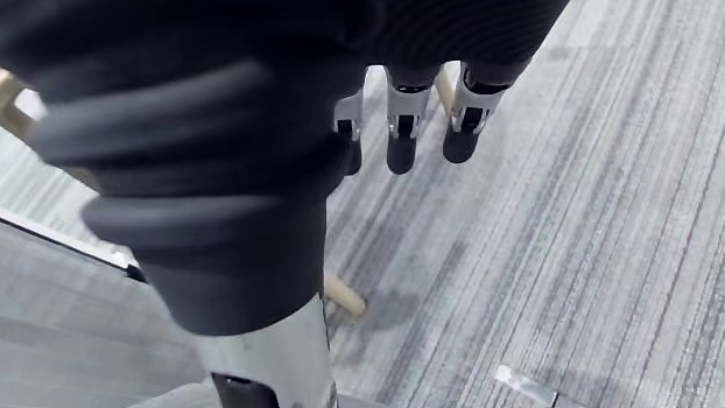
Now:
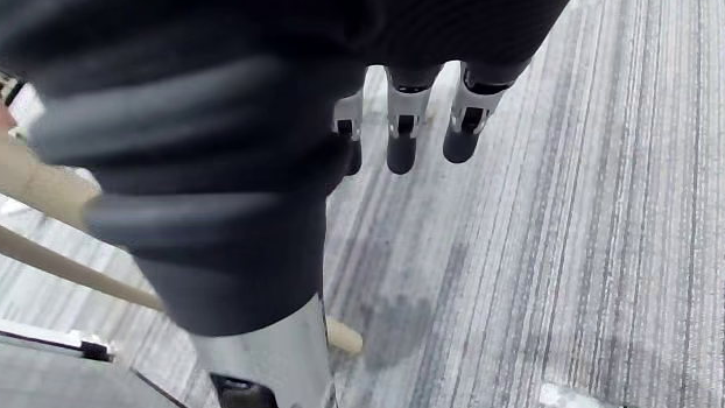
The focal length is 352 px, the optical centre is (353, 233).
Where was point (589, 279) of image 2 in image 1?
[556, 291]
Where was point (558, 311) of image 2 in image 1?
[526, 312]
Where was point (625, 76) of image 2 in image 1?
[634, 122]
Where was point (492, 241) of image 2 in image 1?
[487, 245]
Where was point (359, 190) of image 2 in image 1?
[384, 177]
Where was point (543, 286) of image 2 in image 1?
[519, 290]
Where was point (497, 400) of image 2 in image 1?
[462, 370]
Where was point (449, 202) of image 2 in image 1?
[458, 204]
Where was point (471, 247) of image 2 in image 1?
[469, 247]
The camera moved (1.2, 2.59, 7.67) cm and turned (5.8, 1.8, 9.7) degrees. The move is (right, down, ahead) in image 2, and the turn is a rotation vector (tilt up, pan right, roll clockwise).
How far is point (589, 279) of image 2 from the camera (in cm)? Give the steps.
Match in image 1: (556, 291)
Lens distortion: small
With the camera's turn undone = (556, 291) rotated by (-5.8, -1.8, -9.7) degrees = (555, 292)
Disparity in x = 555 − 589 = -34 px
Pixels from centre = 555 − 353 = 202 px
Depth = (focal length × move right − pixels from centre × move ahead) / disparity = (352 × 1.2 − 202 × 7.67) / (-34) = (422.4 − 1549.34) / (-34) = -1126.94 / (-34) = 33.1 cm
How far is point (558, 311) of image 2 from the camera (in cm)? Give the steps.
Match in image 1: (526, 312)
Lens distortion: small
With the camera's turn undone = (526, 312) rotated by (-5.8, -1.8, -9.7) degrees = (530, 319)
Disparity in x = 530 − 558 = -28 px
Pixels from centre = 530 − 353 = 177 px
Depth = (focal length × move right − pixels from centre × move ahead) / disparity = (352 × 1.2 − 177 × 7.67) / (-28) = (422.4 − 1357.59) / (-28) = -935.19 / (-28) = 33.4 cm
